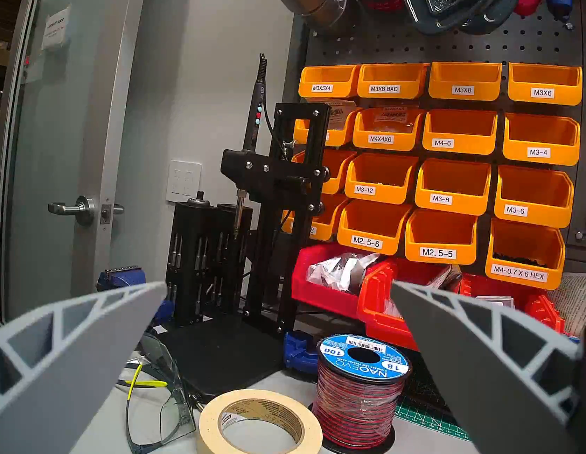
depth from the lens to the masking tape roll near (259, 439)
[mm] Depth: 324 mm.
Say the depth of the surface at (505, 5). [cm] Around 34.7 cm.
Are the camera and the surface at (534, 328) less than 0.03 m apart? no
